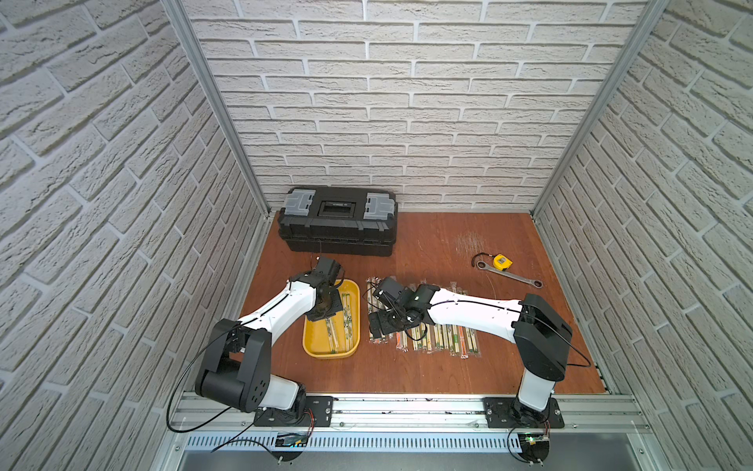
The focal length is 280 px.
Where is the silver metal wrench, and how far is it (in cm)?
(483, 265), 105.3 cm
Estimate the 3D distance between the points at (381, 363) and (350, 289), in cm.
25.2
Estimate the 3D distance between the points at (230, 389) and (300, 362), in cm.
43.5
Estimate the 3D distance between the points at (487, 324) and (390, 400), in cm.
43.8
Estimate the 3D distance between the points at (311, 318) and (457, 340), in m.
0.447
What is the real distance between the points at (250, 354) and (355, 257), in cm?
65.7
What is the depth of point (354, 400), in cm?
78.7
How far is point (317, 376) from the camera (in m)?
0.816
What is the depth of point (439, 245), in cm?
112.6
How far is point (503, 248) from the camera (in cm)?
110.9
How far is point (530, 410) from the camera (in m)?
0.649
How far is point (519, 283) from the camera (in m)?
1.013
